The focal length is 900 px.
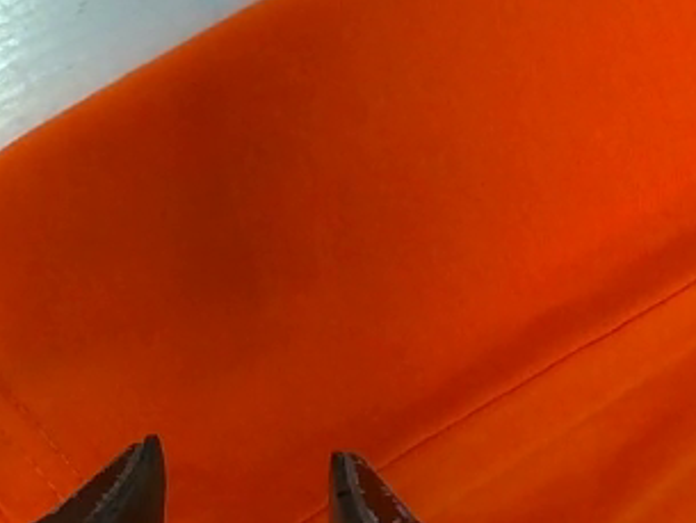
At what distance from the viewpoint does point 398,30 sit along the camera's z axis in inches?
7.13

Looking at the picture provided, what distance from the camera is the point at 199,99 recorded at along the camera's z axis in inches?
6.84

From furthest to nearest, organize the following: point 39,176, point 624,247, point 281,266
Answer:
point 624,247
point 281,266
point 39,176

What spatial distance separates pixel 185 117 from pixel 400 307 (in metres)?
0.062

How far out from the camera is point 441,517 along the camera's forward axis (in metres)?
0.218

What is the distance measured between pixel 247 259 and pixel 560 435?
90 mm

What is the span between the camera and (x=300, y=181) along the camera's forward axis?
0.184 meters

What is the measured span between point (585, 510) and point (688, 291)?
0.202ft

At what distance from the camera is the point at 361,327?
0.648 feet

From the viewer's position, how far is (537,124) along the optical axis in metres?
0.195

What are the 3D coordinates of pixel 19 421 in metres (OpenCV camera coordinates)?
(-0.068, 0.033, 0.178)

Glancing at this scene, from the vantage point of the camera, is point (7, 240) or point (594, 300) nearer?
point (7, 240)

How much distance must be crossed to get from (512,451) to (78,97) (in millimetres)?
127

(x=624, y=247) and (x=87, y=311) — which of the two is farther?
(x=624, y=247)

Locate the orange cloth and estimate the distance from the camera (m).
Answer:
[514,151], 0.195 m

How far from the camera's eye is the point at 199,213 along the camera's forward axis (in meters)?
0.180

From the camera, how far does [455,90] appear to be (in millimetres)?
188

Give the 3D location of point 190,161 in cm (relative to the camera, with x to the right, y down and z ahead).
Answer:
(-3.1, -1.9, 17.7)
